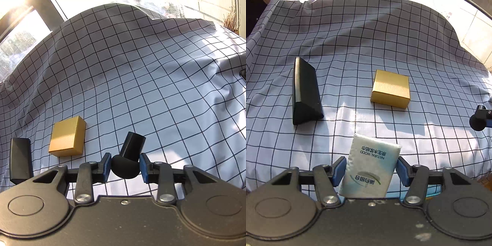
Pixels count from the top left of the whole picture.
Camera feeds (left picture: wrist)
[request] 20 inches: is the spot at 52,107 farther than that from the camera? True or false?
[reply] false
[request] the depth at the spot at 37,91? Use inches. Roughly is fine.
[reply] 17 inches
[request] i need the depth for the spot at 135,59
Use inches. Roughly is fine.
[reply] 15 inches
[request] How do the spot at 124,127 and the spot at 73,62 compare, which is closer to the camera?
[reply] the spot at 124,127
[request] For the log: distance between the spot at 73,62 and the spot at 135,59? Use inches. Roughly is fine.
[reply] 8 inches
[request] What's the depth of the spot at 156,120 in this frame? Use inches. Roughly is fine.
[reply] 11 inches
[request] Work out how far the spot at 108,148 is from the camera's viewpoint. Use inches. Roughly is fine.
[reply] 11 inches
